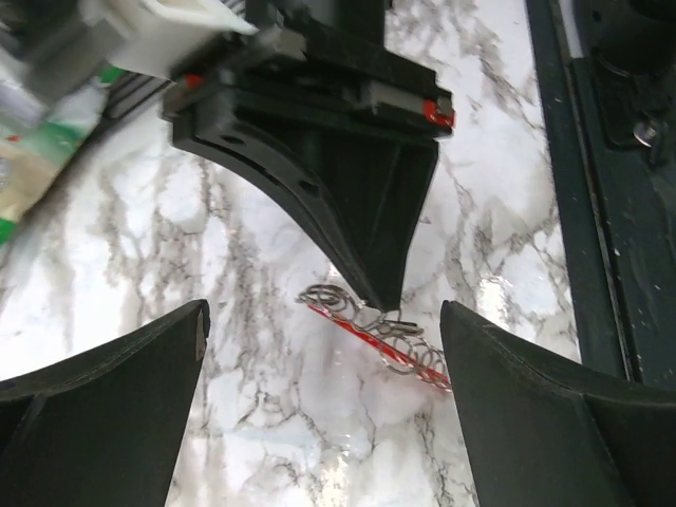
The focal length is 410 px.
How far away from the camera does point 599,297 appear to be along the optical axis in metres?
0.315

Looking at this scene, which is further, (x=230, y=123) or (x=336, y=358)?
(x=336, y=358)

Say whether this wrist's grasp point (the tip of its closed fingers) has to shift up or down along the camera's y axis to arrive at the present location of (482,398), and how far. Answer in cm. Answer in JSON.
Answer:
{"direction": "down", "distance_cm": 1.8}

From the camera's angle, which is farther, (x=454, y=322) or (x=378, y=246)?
(x=378, y=246)

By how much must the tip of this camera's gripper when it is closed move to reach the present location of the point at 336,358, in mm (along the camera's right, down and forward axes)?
(3, 57, 165)

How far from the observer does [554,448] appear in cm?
7.1

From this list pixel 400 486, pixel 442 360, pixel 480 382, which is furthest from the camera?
pixel 442 360

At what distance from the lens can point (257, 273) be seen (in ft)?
1.142

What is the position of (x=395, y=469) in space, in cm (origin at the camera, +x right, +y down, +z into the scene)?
(3.7, 14.4, 28.1)

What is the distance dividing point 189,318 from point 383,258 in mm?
92

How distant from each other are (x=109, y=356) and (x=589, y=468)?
0.313ft

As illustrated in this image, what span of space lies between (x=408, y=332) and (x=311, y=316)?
7.7 cm

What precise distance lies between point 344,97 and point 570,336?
0.837ft

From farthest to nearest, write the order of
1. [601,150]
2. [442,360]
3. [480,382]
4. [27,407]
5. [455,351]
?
1. [601,150]
2. [442,360]
3. [455,351]
4. [480,382]
5. [27,407]

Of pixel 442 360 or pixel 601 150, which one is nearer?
pixel 442 360

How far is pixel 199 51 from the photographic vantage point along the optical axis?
0.126 meters

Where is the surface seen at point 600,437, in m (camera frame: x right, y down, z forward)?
(0.037, 0.026, 0.059)

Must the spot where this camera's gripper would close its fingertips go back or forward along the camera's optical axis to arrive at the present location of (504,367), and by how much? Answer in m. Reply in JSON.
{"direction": "back", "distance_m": 0.056}

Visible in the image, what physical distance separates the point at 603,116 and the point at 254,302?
1.134ft

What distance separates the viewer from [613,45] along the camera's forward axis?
0.368 m

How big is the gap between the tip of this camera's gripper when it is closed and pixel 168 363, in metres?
0.055

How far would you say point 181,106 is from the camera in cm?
14.4

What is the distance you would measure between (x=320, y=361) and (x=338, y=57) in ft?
0.764

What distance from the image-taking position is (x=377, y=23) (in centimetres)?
15.2

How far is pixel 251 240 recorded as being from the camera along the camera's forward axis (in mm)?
361

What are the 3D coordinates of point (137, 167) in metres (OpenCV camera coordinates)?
(-0.200, -0.090, 0.406)

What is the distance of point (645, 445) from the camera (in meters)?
0.051
